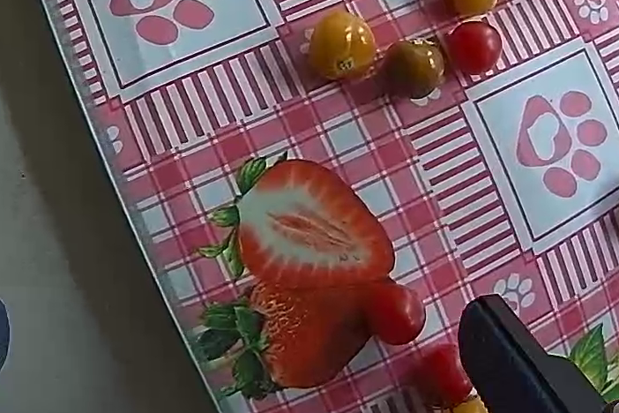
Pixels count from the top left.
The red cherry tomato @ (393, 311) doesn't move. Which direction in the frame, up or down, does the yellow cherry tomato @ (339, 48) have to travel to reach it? down
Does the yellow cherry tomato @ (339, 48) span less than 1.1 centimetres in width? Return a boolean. False
